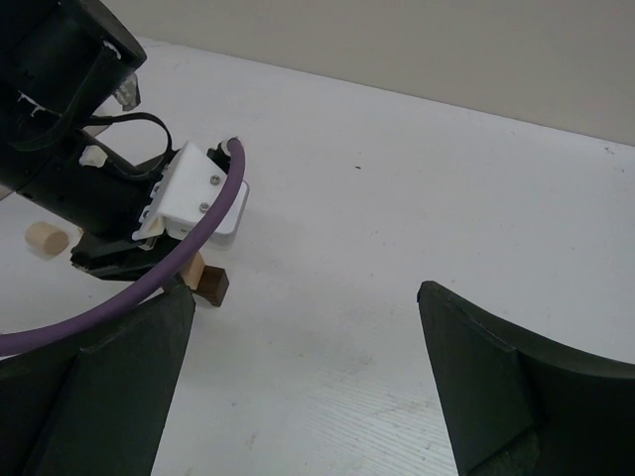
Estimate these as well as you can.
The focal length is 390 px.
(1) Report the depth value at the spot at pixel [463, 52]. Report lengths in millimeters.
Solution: 537 mm
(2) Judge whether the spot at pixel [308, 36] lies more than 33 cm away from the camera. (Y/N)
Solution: Y
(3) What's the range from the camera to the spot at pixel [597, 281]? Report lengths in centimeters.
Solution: 42 cm
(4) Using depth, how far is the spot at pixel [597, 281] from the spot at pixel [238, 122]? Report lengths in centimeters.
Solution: 50 cm
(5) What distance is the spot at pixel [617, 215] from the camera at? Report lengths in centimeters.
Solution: 48 cm
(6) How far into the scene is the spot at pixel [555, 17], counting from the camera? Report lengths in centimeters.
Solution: 47 cm
